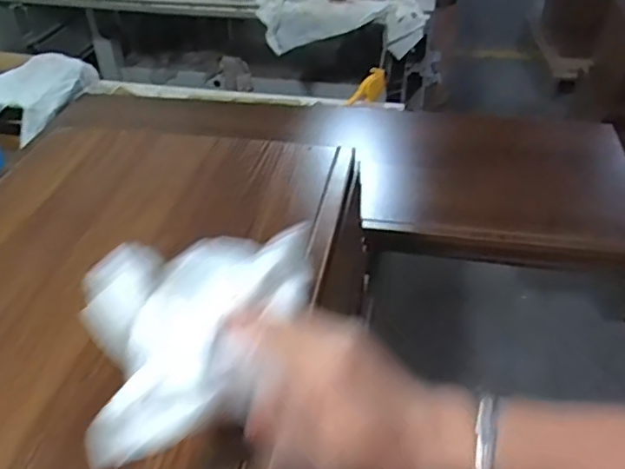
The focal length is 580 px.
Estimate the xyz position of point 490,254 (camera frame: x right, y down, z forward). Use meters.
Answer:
(0.246, 0.027, 0.804)

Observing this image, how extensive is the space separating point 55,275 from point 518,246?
0.579 m

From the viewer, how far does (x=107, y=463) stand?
283 millimetres

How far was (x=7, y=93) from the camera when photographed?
43.10 inches

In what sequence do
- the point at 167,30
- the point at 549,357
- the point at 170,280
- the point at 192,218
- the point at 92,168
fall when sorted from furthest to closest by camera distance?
the point at 167,30 > the point at 549,357 > the point at 92,168 > the point at 192,218 > the point at 170,280

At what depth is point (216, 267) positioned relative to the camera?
0.438m

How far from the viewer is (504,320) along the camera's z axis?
1.986 m

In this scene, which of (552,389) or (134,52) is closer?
(552,389)

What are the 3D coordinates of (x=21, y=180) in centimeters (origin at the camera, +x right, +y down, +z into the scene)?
(-29.2, -5.4, 58.5)

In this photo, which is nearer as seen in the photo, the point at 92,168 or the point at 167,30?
the point at 92,168

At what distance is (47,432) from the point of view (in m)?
0.368

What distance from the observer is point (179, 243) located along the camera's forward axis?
0.510 metres

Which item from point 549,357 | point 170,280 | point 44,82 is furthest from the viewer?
point 549,357

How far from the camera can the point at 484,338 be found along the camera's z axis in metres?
2.031

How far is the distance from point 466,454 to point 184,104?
3.071 ft

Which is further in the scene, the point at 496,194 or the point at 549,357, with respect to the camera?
the point at 549,357

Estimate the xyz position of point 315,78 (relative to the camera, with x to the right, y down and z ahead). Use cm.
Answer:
(1.1, -58.9, 220.5)

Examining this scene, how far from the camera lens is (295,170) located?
0.585 meters

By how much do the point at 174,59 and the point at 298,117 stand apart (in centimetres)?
133.7

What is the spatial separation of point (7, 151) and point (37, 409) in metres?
0.829

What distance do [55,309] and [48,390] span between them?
7.4cm

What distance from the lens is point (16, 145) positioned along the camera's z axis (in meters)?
1.073

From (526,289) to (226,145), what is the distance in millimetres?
1530
